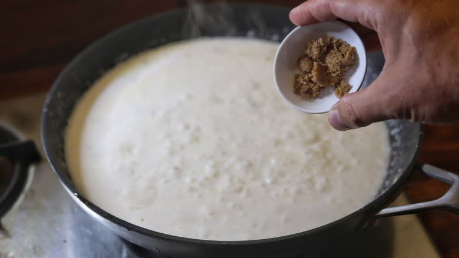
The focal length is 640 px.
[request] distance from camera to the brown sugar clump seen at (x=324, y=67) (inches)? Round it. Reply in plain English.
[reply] Looking through the camera, the brown sugar clump seen at (x=324, y=67) is about 17 in away.
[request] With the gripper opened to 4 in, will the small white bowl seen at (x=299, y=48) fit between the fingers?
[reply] yep
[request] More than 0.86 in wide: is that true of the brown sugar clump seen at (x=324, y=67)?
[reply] yep
